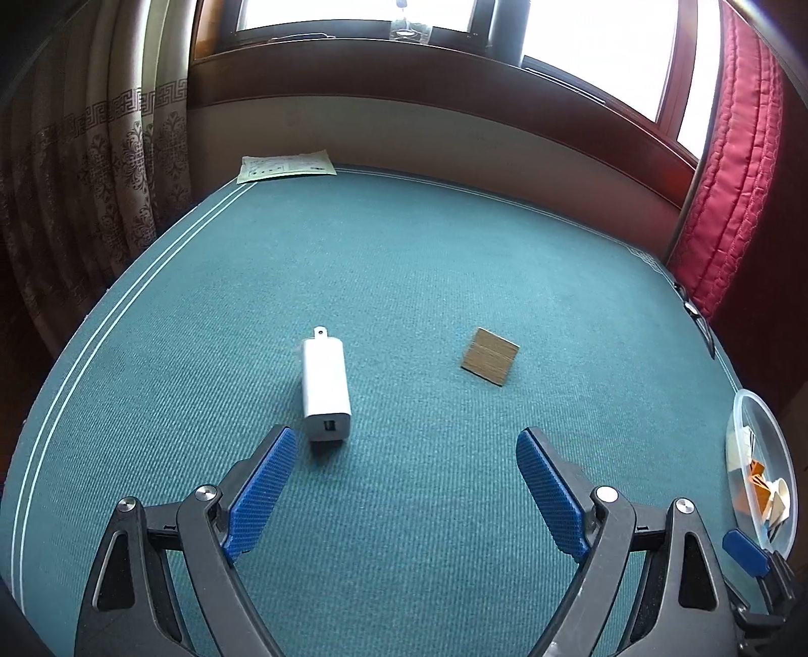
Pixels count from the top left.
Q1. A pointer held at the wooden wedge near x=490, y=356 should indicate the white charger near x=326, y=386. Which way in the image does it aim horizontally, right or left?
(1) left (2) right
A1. 1

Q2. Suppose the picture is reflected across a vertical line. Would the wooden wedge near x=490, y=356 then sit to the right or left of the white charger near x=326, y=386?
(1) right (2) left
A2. 2

